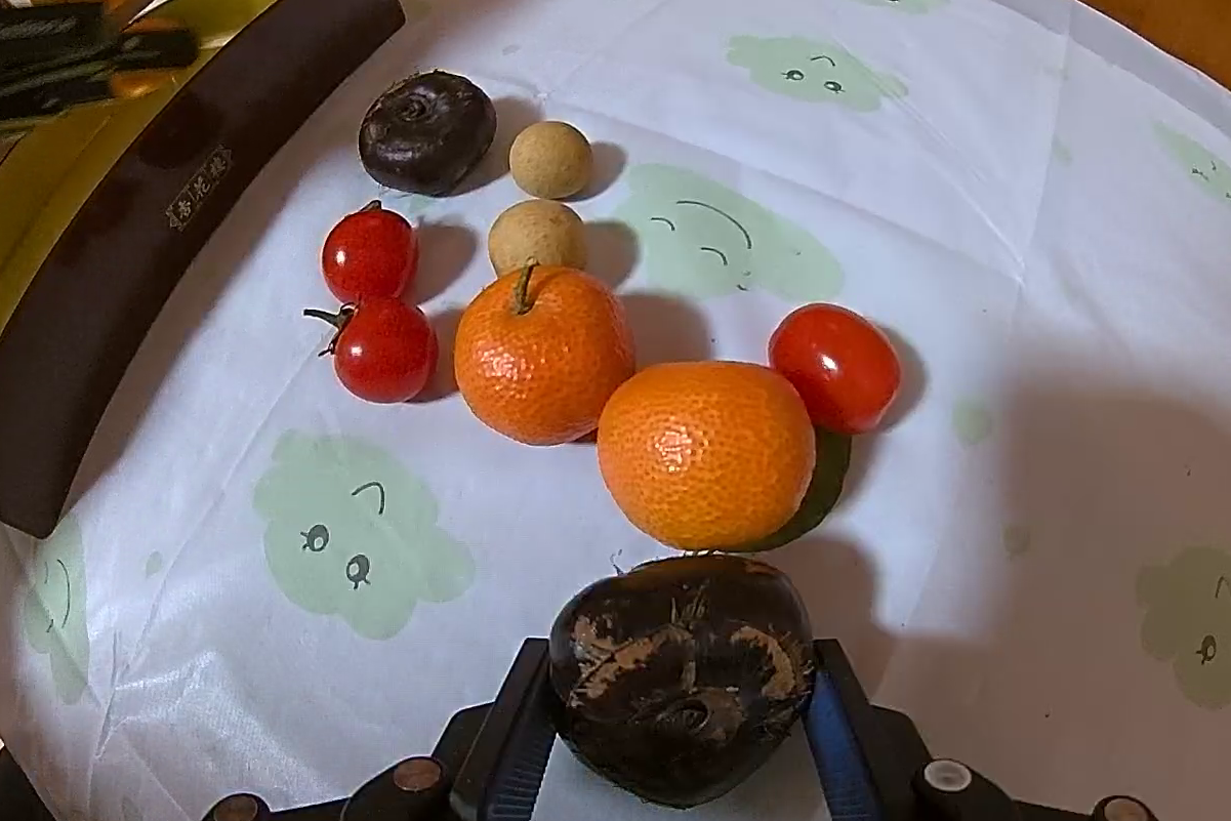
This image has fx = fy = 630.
> Would the small orange fruit at [701, 448] have a smaller row number than the dark fruit at [684, 665] in an image array where row 0 is the top?
yes
> Is a right pan the correct fix for the cherry tomato at [844, 369] being off-centre?
yes
